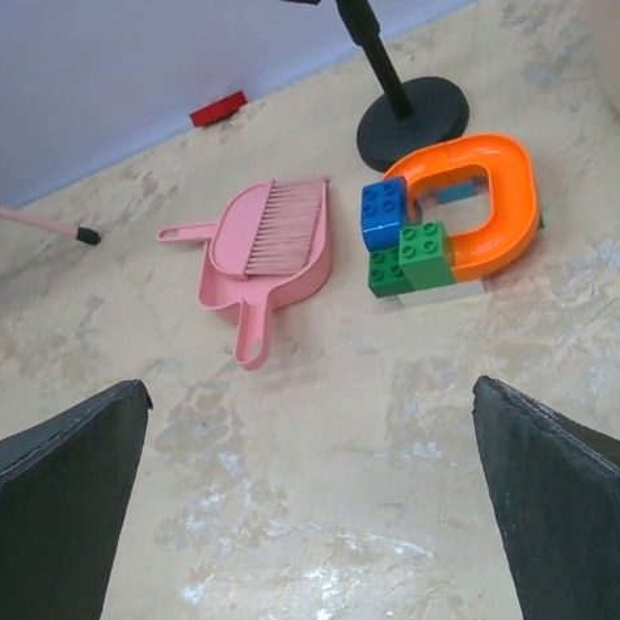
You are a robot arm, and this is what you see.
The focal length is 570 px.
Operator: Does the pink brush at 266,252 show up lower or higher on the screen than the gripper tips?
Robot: higher
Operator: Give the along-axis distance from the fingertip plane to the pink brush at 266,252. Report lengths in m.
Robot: 0.358 meters
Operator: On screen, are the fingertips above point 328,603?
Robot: yes
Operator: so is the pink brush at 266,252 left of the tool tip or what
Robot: yes
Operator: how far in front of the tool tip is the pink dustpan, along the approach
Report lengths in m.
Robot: 0.270 meters
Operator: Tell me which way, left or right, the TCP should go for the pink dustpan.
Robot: left
